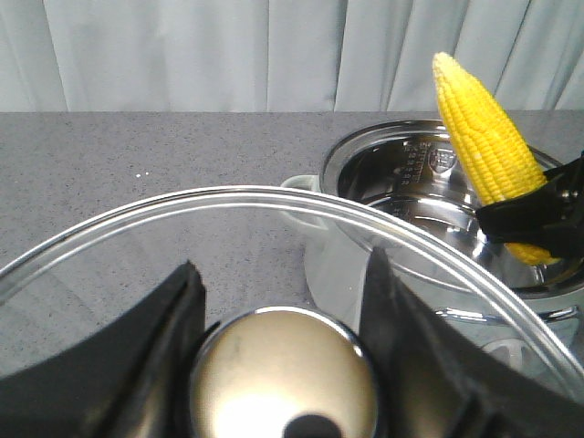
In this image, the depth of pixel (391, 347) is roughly 10.2 centimetres.
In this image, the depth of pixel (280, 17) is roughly 65.8 centimetres.
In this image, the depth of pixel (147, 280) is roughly 45.6 centimetres.
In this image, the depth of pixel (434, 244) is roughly 19.5 centimetres.
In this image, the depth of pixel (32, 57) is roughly 65.9 centimetres.
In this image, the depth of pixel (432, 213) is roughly 49.7 centimetres.
